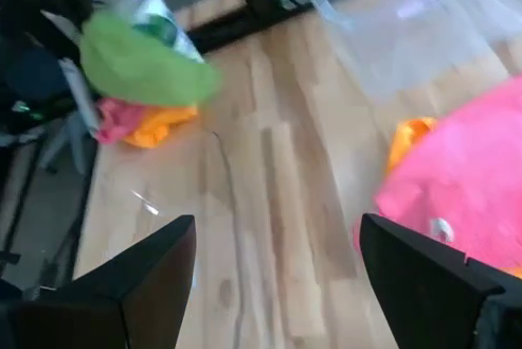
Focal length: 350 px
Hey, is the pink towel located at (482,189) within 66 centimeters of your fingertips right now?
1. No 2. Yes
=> 2. Yes
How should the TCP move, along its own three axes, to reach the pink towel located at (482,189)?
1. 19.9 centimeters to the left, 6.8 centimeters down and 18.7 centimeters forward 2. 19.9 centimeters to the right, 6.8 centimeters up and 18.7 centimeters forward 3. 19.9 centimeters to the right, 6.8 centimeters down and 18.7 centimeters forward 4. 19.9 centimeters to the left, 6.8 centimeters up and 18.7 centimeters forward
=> 3. 19.9 centimeters to the right, 6.8 centimeters down and 18.7 centimeters forward
